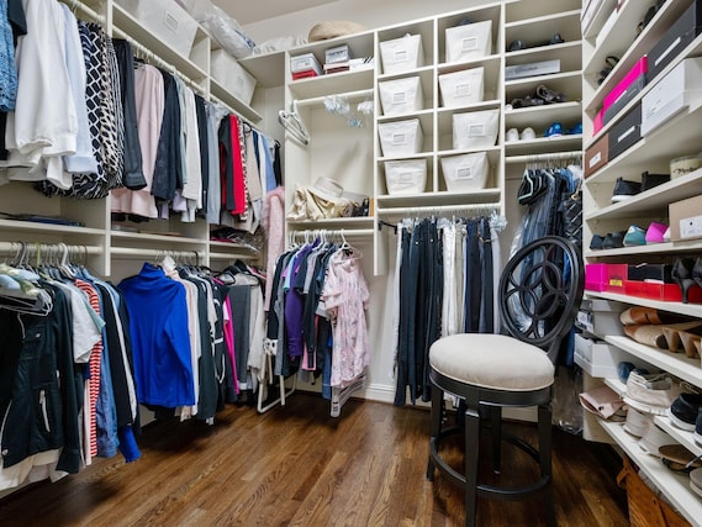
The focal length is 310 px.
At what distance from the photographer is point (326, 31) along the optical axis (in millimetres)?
2046

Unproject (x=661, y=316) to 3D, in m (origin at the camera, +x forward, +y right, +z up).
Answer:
(1.08, 1.12, -0.19)

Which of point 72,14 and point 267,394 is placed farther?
point 267,394

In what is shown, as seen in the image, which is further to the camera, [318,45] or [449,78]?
[318,45]

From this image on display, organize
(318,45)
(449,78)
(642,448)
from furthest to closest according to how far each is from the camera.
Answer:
(318,45)
(449,78)
(642,448)

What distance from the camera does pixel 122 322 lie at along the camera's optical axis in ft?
4.58

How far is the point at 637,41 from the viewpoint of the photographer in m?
0.98

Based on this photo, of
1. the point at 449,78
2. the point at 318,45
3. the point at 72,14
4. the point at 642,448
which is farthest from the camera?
the point at 318,45

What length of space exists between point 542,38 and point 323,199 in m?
1.59

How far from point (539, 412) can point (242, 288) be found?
172 centimetres

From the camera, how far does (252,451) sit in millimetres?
1671

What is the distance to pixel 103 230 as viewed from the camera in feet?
4.73

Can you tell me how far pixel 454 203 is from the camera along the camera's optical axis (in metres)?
2.02

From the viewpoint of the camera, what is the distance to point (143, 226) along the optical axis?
6.52ft

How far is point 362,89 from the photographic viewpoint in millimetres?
2254

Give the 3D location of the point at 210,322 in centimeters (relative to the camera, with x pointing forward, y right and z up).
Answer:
(174, -76, -32)

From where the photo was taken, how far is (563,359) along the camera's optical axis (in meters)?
1.55

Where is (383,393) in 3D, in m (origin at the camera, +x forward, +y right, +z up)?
(2.25, 0.24, -0.94)

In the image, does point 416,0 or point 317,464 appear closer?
point 317,464

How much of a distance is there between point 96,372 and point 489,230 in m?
1.88

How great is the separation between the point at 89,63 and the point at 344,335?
5.54ft

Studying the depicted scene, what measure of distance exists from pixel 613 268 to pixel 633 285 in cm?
15

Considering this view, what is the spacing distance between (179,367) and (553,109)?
2.32 m
